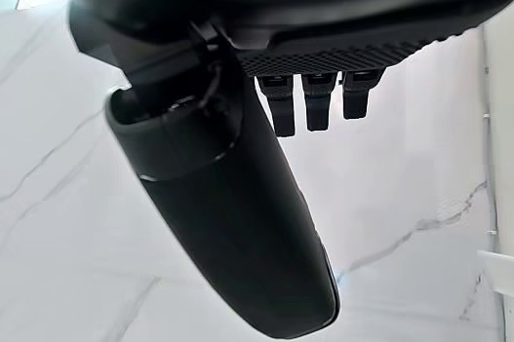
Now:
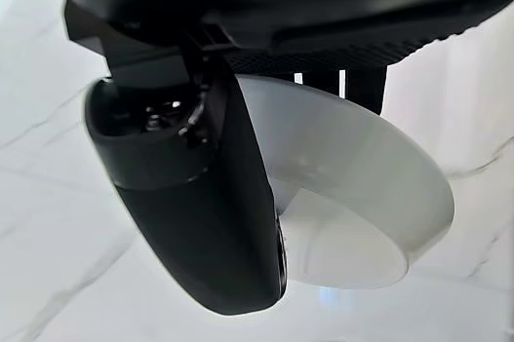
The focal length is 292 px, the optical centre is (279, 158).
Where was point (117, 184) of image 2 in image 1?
on the gripper
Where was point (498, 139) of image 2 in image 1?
[469, 187]
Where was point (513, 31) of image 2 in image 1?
[469, 81]
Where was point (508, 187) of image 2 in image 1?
[482, 232]
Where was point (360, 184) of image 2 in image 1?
out of view
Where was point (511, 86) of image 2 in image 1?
[473, 135]
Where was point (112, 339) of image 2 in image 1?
out of view
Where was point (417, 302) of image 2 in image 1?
out of view
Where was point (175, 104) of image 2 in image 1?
moved
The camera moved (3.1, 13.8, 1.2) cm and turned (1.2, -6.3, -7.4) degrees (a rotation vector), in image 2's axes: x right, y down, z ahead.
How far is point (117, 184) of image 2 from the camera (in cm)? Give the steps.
Same point in image 1: it moves with the camera, so can't triangulate
Depth ≈ 6.4 cm
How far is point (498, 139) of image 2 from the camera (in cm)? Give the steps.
Same point in image 1: (469, 187)
Lens distortion: small
Without the rotation = (469, 187) rotated by (-1.2, 6.3, 7.4) degrees = (513, 224)
Parallax in y = 224 - 139 = 85 px
Pixels from centre = 224 - 158 = 66 px
Depth = (focal length × move down - pixels from centre × move ahead) / parallax = (292 × 13.8 - 66 × 1.2) / 85 = (4029.6 - 79.2) / 85 = 3950.4 / 85 = 46.5 cm
